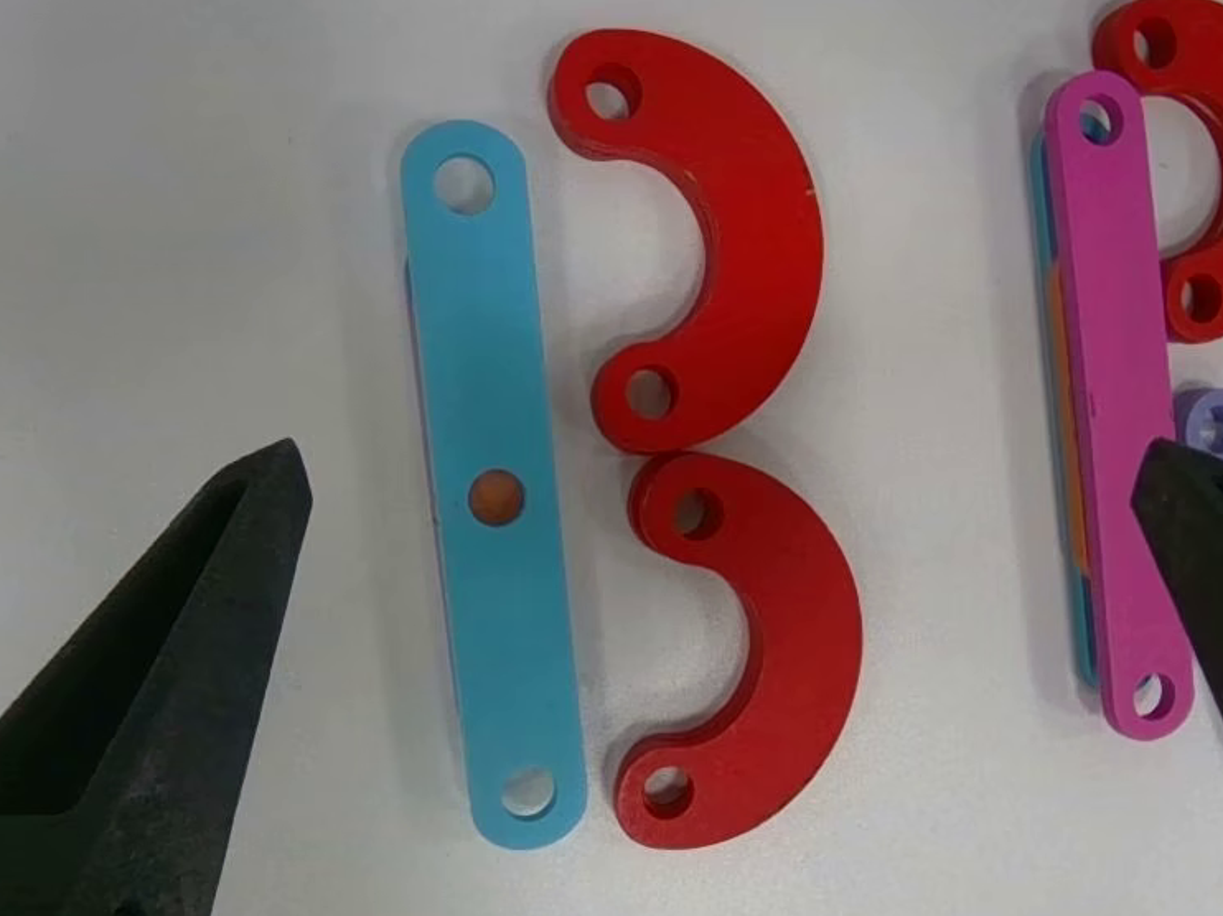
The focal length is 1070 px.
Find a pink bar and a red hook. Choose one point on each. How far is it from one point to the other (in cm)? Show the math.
Pink bar: pixel (1093, 170), depth: about 20.0 cm
Red hook: pixel (698, 129), depth: about 18.4 cm
Offset in the image plane: about 7.6 cm
Depth offset = 20.0 - 18.4 = 1.6 cm
Distance = sqrt(offset in the image plane^2 + depth offset^2) = sqrt(7.6^2 + 1.6^2) = 7.8 cm
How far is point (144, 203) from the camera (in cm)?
16.9
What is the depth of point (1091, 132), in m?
0.205
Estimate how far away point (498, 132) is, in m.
0.170
